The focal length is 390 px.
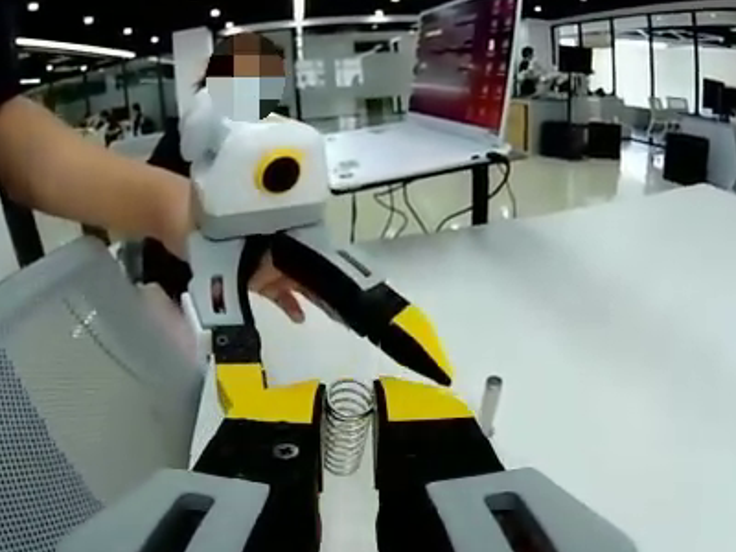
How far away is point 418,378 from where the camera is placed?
0.351 m

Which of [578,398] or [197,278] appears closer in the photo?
[197,278]

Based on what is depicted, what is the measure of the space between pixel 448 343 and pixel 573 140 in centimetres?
522.2

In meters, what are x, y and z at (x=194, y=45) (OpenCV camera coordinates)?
(-2.472, -3.232, 4.453)

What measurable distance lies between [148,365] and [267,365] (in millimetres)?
120

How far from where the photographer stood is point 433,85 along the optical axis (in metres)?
0.669

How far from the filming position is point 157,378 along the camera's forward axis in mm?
297

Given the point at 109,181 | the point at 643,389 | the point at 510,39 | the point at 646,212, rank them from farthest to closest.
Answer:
the point at 646,212
the point at 510,39
the point at 643,389
the point at 109,181

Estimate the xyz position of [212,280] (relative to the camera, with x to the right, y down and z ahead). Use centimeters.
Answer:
(-8.3, 0.4, 20.0)

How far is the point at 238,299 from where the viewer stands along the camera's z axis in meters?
0.200

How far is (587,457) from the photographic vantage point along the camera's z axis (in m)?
0.240

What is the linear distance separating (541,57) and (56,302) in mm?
6658

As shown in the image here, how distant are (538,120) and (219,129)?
5429 millimetres

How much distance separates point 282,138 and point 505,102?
401 millimetres

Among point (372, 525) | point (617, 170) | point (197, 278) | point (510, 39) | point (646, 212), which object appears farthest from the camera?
point (617, 170)

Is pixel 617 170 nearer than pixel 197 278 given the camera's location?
No

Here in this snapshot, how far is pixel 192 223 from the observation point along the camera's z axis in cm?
22.5

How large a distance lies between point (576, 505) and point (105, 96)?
6469 millimetres

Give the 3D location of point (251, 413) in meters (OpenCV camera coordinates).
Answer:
(-0.028, 0.035, 0.091)

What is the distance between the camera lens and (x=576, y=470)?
0.232 metres

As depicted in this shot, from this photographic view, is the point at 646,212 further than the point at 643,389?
Yes

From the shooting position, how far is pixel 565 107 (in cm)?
453.8

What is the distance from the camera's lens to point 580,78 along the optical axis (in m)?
4.389
